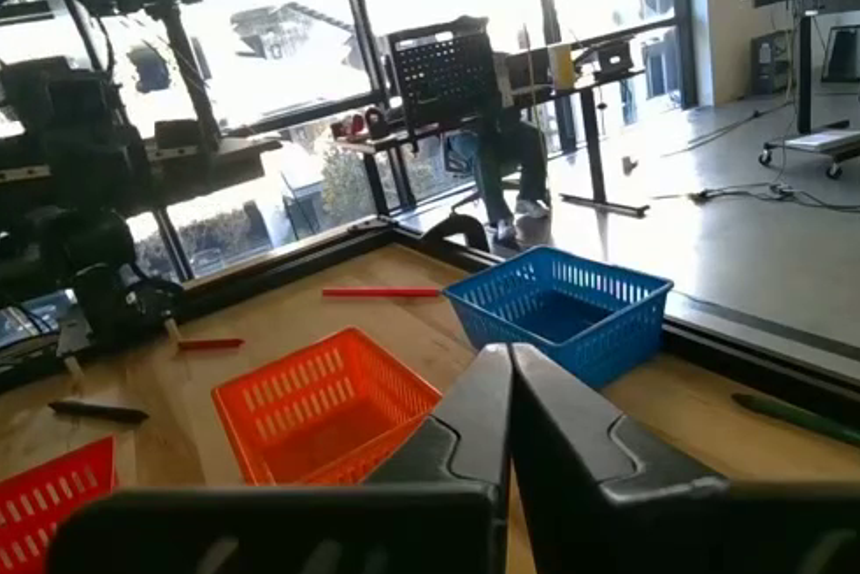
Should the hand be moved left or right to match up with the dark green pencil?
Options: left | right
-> right
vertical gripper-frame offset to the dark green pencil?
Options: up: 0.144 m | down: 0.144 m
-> down: 0.144 m
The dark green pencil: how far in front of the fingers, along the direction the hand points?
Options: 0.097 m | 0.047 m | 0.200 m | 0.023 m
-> 0.200 m
